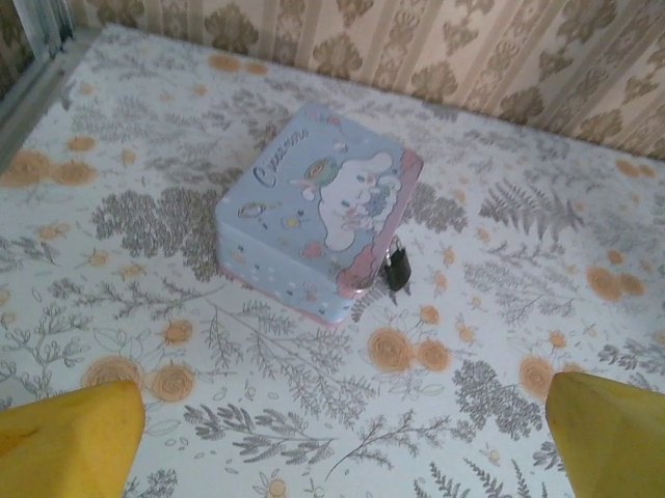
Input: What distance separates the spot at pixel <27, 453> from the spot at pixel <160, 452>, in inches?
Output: Around 9.5 in.
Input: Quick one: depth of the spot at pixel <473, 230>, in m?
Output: Depth: 0.461 m.
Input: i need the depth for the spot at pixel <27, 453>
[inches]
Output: About 2.5 in.
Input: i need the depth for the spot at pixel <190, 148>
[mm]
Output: About 423 mm from the camera.
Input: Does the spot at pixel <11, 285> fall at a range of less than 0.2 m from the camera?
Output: No
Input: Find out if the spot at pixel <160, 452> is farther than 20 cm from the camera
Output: Yes
